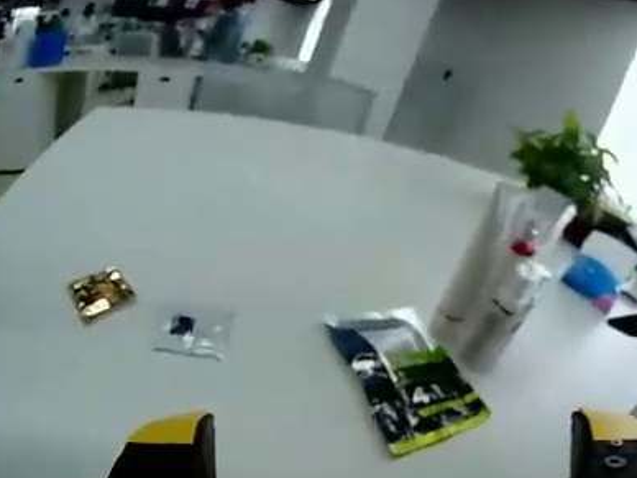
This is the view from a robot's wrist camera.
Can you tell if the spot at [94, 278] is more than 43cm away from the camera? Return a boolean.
False
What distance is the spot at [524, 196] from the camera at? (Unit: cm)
28.6
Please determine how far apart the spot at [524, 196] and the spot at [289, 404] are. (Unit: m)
0.280
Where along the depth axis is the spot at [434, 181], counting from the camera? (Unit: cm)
95.1
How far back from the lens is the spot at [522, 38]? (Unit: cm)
218.5
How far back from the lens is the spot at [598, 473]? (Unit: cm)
4.6
